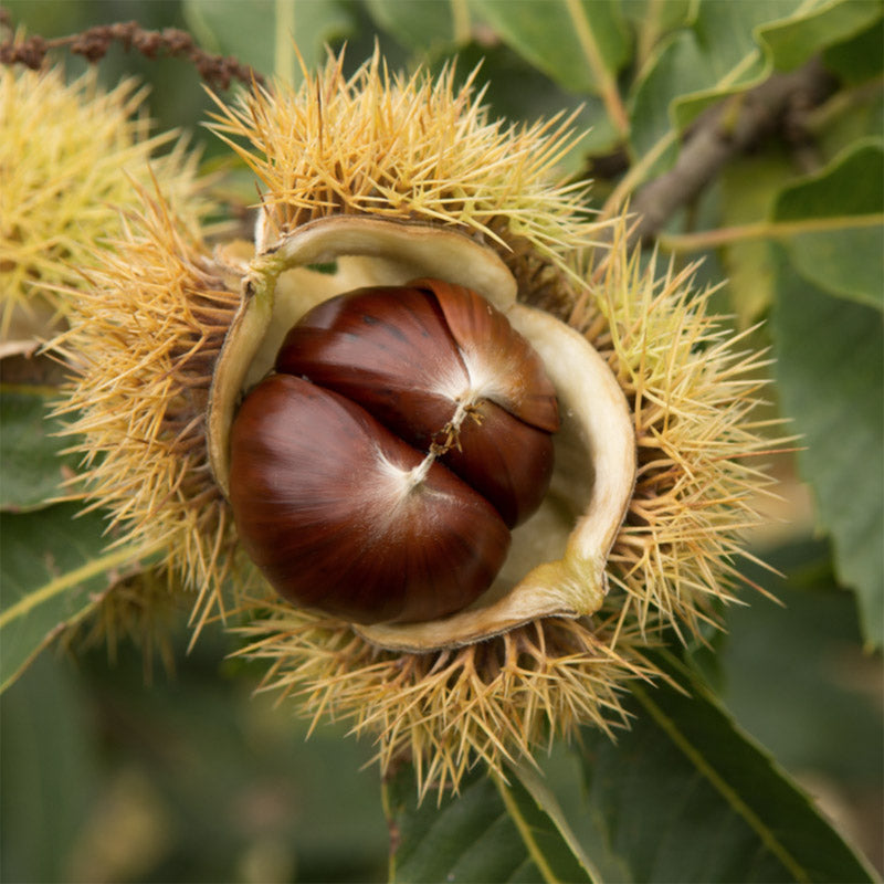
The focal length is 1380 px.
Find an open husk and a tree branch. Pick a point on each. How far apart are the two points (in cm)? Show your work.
Open husk: pixel (566, 355), depth ≈ 15.5 cm
Tree branch: pixel (727, 140), depth ≈ 19.3 cm
Gap across the image ≈ 4.1 cm
Depth gap = 19.3 - 15.5 = 3.8 cm
Total distance = sqrt(gap across the image^2 + depth gap^2) = sqrt(4.1^2 + 3.8^2) = 5.6 cm
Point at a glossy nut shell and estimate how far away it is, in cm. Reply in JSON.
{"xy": [354, 512], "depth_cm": 14.3}
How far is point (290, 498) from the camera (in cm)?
14.3
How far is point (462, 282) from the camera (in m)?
0.157
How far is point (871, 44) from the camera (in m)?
0.186
